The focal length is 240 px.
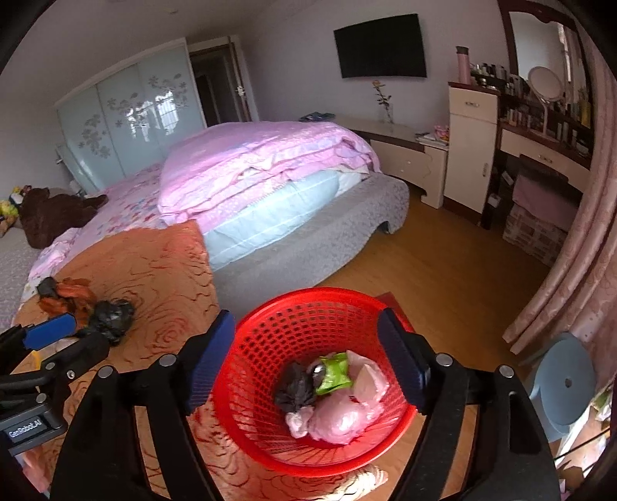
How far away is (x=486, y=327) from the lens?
0.68 metres

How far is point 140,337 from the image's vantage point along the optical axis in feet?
0.64

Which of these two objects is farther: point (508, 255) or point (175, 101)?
point (175, 101)

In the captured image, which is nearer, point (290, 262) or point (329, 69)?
point (290, 262)

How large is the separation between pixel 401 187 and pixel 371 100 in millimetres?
1259

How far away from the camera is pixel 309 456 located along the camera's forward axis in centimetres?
21.5

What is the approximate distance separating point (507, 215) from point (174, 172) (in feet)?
5.55

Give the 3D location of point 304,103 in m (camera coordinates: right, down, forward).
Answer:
(-0.021, -1.868, 2.527)

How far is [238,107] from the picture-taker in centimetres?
329.9

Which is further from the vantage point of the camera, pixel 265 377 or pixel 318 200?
pixel 318 200

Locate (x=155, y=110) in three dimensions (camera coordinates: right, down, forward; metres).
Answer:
(-2.193, -2.099, 2.466)

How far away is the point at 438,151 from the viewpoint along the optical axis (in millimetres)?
1103

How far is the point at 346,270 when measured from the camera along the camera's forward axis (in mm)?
1047

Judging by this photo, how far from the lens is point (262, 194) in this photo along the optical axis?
2.594 ft

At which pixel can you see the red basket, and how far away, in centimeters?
(309, 385), 27.8 centimeters

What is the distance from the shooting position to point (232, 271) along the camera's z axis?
79.0 cm

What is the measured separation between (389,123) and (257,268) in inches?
64.73

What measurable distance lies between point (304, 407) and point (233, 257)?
0.62 metres
